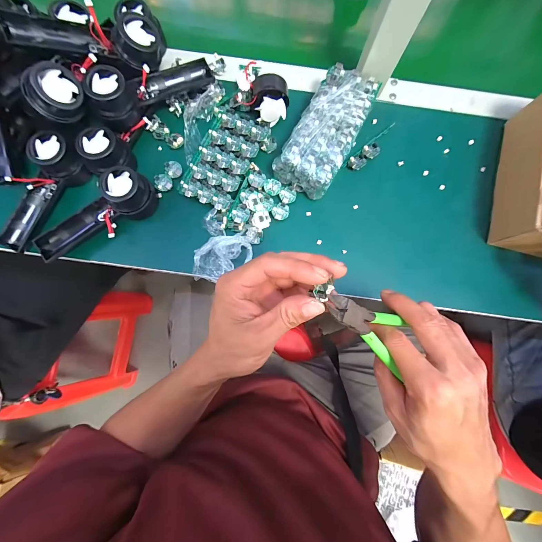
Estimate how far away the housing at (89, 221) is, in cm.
34.6
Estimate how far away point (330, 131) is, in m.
0.34
